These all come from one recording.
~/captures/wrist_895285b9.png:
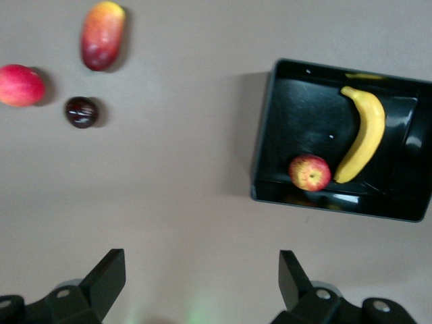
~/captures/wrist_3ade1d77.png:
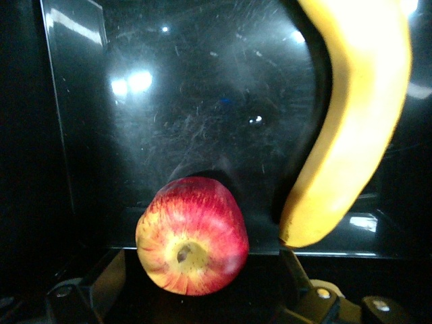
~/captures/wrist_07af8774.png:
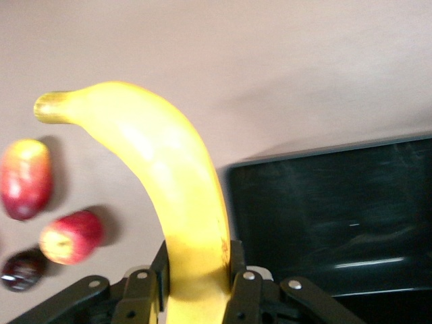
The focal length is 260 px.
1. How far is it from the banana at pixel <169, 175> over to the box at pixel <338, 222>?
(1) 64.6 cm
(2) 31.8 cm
2
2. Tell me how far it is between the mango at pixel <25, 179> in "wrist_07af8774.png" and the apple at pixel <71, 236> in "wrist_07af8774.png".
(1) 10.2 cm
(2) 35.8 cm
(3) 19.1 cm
1
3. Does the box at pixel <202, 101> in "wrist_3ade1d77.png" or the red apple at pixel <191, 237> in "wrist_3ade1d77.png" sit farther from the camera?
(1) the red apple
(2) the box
2
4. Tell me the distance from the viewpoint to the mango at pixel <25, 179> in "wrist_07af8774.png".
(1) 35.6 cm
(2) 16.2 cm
1
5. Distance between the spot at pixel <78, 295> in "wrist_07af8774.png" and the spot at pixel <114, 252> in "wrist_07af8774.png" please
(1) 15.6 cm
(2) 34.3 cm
2
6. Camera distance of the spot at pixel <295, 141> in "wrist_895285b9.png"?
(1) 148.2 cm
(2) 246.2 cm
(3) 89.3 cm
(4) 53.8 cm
4
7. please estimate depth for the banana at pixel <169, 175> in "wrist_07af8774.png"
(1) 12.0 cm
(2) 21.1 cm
1
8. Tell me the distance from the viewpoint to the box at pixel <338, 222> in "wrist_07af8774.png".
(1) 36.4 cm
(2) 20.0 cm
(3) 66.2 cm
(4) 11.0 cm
1
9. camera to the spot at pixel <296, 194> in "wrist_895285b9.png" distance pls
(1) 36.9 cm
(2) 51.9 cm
2
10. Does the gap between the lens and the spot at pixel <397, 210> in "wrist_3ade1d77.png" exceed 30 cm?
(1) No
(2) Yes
1
